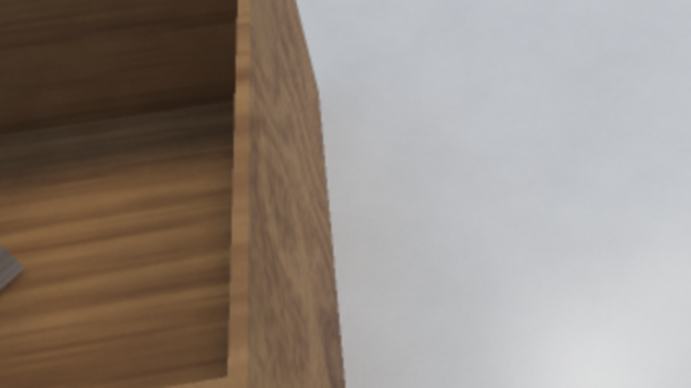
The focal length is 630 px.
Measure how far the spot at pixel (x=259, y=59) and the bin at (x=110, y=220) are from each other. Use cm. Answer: Approx. 10.6 cm.
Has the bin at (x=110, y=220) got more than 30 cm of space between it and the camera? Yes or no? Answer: No.
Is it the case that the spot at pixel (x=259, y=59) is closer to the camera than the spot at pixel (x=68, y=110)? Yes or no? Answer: Yes.
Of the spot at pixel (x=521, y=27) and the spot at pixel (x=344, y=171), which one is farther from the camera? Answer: The spot at pixel (x=521, y=27).
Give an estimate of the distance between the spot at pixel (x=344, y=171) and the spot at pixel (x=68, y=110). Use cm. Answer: Approx. 9.5 cm.
